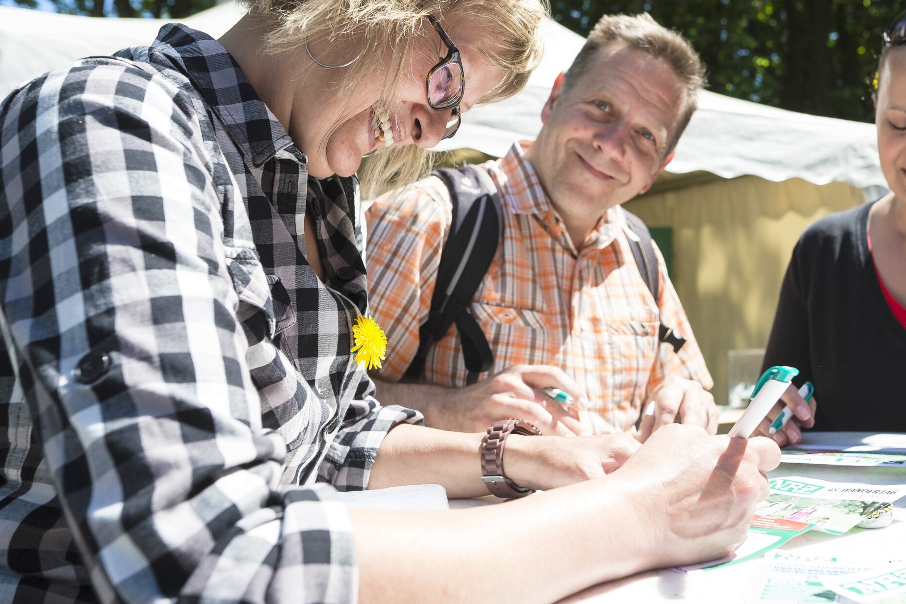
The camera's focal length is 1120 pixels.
Quick check: how far is the man in orange plaid shirt at pixel <558, 259> from the wristwatch at pixel <495, 458>?
A: 0.494 m
B: 0.330 m
Answer:
A
whether the man in orange plaid shirt at pixel <558, 259> is farther from the viewer than the wristwatch at pixel <495, 458>
A: Yes
B: No
Answer:
A
How far back from the lens is the surface at <707, 478>?
A: 0.388 m
B: 0.755 m
C: 0.199 m
D: 1.470 m
Answer:
B
Is the surface at <296, 75> in front of the black v-neck top at pixel <885, 351>, as seen from the camera?
A: Yes
B: No
Answer:
A
Depth estimate for the surface at <159, 232>, please.
A: 0.633 m
B: 0.440 m
Answer:
A
What's the z-distance of the surface at <128, 317> from the camera?
A: 0.320 m
B: 1.155 m
C: 0.608 m
D: 0.169 m
Answer:
C
what's the real distance the surface at <159, 232> to the black v-neck top at pixel <885, 351>
A: 1.210 m
B: 0.438 m
C: 0.615 m
D: 0.862 m
Answer:
D
